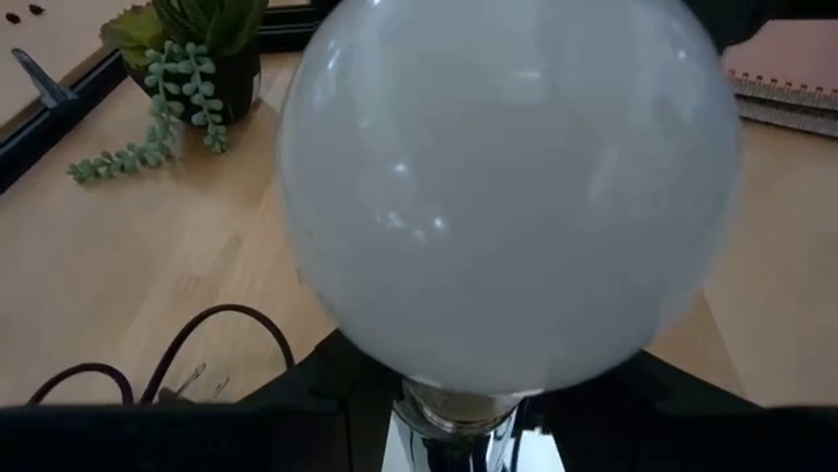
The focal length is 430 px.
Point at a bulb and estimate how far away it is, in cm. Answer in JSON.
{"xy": [511, 184], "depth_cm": 5.1}
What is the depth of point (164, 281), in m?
0.25
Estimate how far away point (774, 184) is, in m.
0.25
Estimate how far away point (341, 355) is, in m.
0.07
